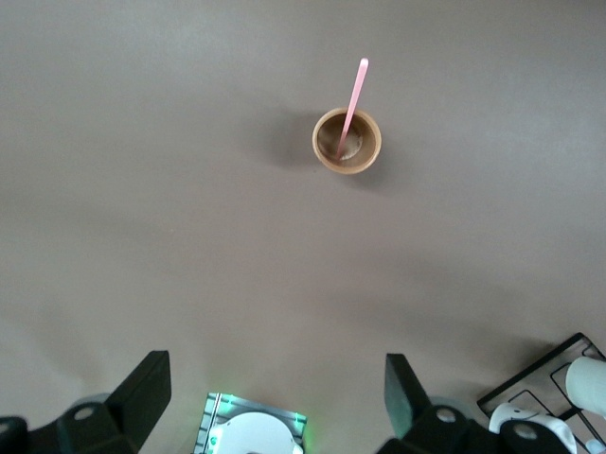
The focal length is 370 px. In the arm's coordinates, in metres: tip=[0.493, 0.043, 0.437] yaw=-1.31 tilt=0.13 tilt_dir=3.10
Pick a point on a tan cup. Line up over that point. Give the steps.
Tan cup: at (369, 142)
Going straight down, the gripper lands at: (306, 201)
Gap right in the picture ≈ 0.088 m
Gap up in the picture ≈ 0.092 m
Picture right, in the arm's axes = (cos(yaw), sin(yaw)) = (cos(-1.31), sin(-1.31)) = (0.258, -0.966)
Picture up, in the arm's axes = (-sin(yaw), cos(yaw)) = (0.966, 0.258)
Move = gap right × picture right + gap up × picture up = 0.088 × (0.258, -0.966) + 0.092 × (0.966, 0.258) = (0.112, -0.061) m
Goal = tip + move = (0.493, 0.043) + (0.112, -0.061) = (0.605, -0.018) m
Distance to move = √(0.112² + (-0.061)²) = 0.128 m
Lined up to begin with (within 0.02 m)? 0.128 ≥ 0.02, so no
